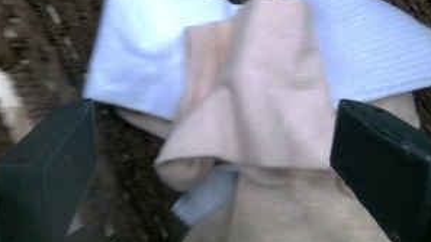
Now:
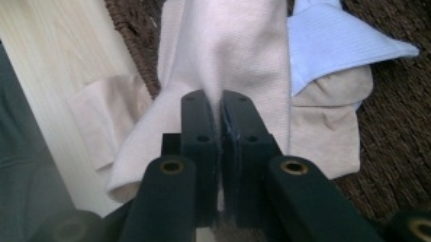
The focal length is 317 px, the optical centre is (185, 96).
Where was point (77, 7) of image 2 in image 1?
out of view
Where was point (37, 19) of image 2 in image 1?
out of view
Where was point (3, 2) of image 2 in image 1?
out of view
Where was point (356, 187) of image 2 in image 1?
out of view
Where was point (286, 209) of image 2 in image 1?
on the gripper
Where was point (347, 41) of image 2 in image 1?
[379, 47]
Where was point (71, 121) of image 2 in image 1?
out of view
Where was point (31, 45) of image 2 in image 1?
out of view
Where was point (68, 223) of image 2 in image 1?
on the gripper
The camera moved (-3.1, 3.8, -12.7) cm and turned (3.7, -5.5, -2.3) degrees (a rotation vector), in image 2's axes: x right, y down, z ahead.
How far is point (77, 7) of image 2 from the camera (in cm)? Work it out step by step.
Same point in image 1: out of view, so can't triangulate
Depth by eye ≈ 37.0 cm
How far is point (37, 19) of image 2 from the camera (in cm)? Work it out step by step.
Same point in image 1: out of view, so can't triangulate
Depth by eye ≈ 37.9 cm
